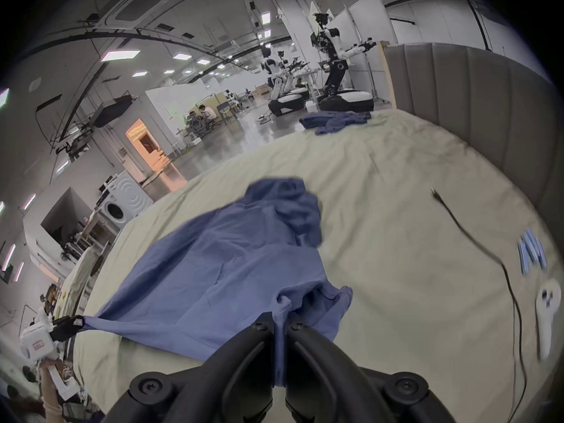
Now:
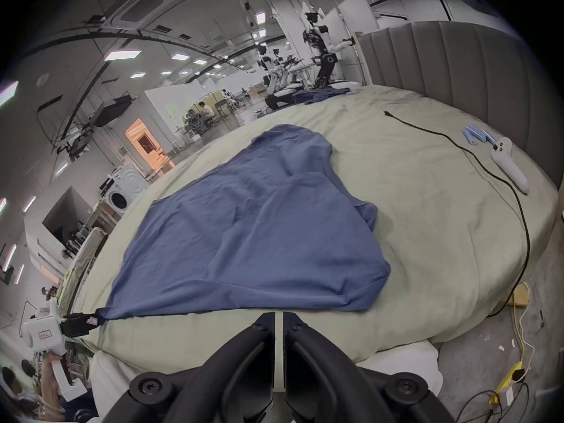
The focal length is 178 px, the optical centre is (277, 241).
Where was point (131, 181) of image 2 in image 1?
[127, 191]
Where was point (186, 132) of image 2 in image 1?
[187, 134]
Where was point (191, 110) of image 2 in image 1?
[193, 112]
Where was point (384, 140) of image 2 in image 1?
[427, 265]
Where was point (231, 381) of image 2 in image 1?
on the gripper
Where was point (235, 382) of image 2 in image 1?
on the gripper
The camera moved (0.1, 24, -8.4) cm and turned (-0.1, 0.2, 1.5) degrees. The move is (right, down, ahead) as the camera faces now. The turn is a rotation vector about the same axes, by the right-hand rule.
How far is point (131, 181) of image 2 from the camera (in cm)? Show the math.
Match in image 1: (127, 191)
Lens distortion: too large to triangulate
Estimated depth ≈ 220.5 cm
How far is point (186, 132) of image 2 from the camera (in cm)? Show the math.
Match in image 1: (187, 134)
Lens distortion: too large to triangulate
Estimated depth ≈ 530.2 cm
